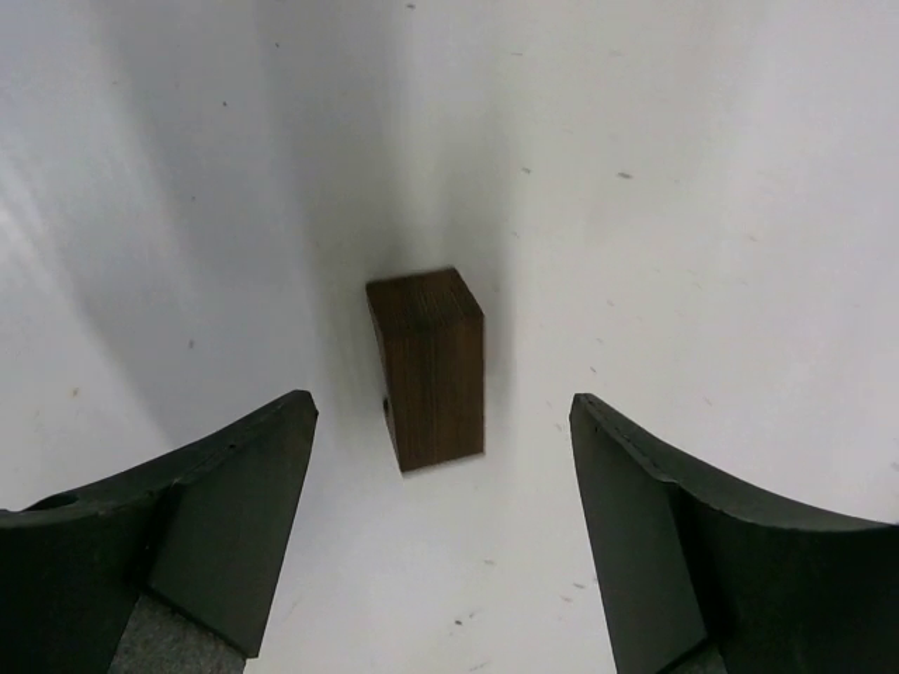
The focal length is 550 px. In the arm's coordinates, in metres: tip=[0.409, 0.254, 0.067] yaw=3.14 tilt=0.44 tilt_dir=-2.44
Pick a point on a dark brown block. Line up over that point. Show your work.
Dark brown block: at (426, 315)
Going straight down, the gripper lands at: (423, 368)
Offset right in the image ≈ 0.004 m
Offset up in the image ≈ 0.015 m
Image right, in the arm's axes = (cos(yaw), sin(yaw)) = (cos(3.14), sin(3.14)) = (-1.000, 0.002)
Image up, in the arm's axes = (-sin(yaw), cos(yaw)) = (-0.002, -1.000)
Move = offset right × image right + offset up × image up = 0.004 × (-1.000, 0.002) + 0.015 × (-0.002, -1.000) = (-0.004, -0.015) m
Target = tip + move = (0.409, 0.254) + (-0.004, -0.015) = (0.405, 0.239) m
Length of the move = √((-0.004)² + (-0.015)²) = 0.016 m
Lined up before moving (within 0.02 m)? 0.016 < 0.02, so yes
